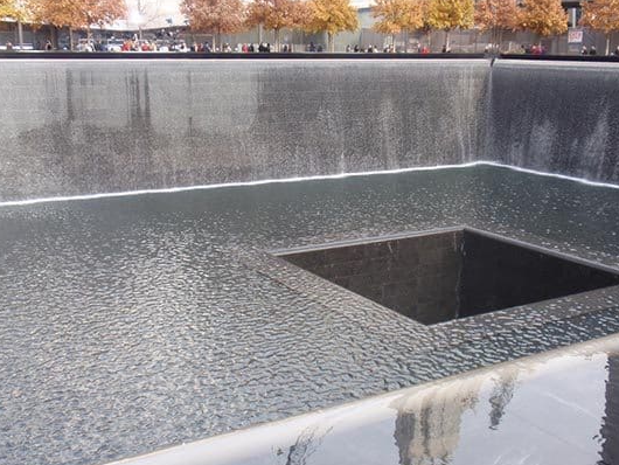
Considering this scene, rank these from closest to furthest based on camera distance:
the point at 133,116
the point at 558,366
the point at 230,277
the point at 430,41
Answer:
the point at 558,366 → the point at 230,277 → the point at 133,116 → the point at 430,41

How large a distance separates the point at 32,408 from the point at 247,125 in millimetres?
8414

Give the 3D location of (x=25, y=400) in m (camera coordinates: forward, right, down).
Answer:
(4.65, -1.61, 0.95)

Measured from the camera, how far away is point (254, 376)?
491cm

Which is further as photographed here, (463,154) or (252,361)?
(463,154)

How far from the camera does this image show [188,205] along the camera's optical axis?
10.4m

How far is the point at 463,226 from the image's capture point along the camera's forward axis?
874 centimetres

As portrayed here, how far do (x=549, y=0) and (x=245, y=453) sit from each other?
27.4m

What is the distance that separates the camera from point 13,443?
4160mm

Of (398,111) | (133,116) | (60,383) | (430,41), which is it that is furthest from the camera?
(430,41)

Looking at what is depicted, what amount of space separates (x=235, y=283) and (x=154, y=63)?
20.5 feet

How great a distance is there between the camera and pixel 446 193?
1121 cm

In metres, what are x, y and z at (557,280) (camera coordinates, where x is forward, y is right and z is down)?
(7.44, 2.29, 0.45)

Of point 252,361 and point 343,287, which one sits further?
point 343,287

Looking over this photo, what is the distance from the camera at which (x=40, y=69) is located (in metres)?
11.3

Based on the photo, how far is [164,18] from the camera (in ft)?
161

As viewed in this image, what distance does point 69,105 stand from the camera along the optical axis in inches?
446

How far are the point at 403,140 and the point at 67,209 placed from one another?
605 cm

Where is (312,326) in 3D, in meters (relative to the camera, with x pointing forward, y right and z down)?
(5.71, 0.02, 0.66)

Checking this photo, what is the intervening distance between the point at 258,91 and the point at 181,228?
4.39 metres

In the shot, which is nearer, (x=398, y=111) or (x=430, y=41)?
(x=398, y=111)

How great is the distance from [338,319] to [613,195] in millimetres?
6867

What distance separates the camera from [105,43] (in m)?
31.8
